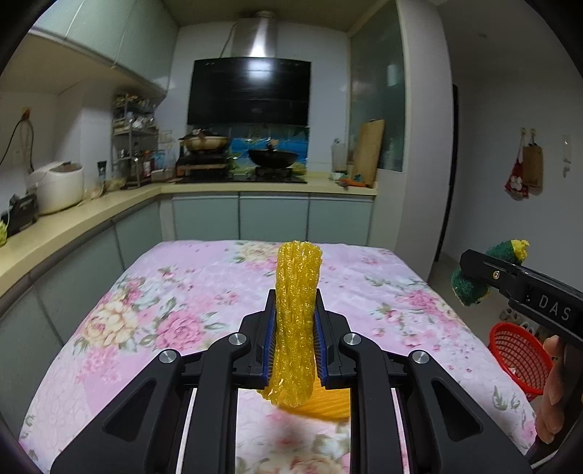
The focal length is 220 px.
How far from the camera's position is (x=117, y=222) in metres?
0.642

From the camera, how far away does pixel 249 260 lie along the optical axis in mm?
480

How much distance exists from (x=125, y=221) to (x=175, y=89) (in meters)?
1.204

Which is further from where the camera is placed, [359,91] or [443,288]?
[443,288]

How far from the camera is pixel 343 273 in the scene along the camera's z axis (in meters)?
0.454

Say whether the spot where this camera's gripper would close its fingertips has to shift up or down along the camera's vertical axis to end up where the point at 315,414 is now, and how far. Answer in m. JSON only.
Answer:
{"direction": "down", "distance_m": 0.134}

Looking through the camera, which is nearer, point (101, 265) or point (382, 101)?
point (101, 265)

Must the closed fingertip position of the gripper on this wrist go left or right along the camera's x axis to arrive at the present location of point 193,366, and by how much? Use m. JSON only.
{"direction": "left", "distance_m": 0.033}

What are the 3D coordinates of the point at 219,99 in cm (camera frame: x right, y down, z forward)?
(-48.5, -96.4, 124.1)

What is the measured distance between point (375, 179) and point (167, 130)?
1.474 meters

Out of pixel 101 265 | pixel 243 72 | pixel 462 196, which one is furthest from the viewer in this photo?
pixel 462 196

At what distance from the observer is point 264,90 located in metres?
1.268

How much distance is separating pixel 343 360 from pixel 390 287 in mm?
390

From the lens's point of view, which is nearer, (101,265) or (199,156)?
(101,265)

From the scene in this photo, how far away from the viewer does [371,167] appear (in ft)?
3.805

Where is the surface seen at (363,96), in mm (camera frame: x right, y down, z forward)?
(488, -984, 1226)

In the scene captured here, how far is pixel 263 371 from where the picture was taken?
0.061 m

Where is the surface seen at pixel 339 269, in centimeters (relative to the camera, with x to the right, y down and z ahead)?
(10.2, 5.9, 46.8)

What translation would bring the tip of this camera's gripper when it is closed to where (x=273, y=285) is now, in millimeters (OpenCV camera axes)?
(-32, 44, 272)

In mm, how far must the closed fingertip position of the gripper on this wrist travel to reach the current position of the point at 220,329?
205

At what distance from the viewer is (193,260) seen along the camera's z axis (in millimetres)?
452

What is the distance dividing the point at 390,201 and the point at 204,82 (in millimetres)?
1411

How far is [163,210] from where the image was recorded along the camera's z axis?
104.8cm

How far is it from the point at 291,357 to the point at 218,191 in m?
1.093

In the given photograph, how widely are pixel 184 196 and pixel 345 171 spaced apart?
3.642 feet

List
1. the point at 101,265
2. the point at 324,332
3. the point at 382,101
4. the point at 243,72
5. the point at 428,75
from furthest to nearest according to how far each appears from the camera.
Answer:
the point at 243,72, the point at 382,101, the point at 428,75, the point at 101,265, the point at 324,332

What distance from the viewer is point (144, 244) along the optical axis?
34.12 inches
